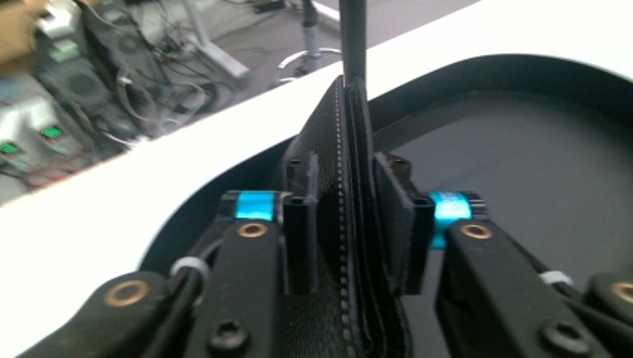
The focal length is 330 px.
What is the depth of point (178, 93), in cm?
141.6
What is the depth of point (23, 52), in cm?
116.5
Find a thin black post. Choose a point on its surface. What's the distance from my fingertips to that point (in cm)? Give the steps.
Where the fingertips would meet: at (344, 200), depth ≈ 11.4 cm
Thin black post: at (350, 32), depth ≈ 13.3 cm
Ahead = object depth - fingertip depth = 13.3 - 11.4 = 1.9 cm
Right of the fingertips ≈ 0.4 cm
Down from the fingertips ≈ -6.8 cm
Distance = √(ahead² + right² + down²) = √(1.9² + 0.4² + (-6.8)²) = 7.1 cm
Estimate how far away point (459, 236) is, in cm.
7.3
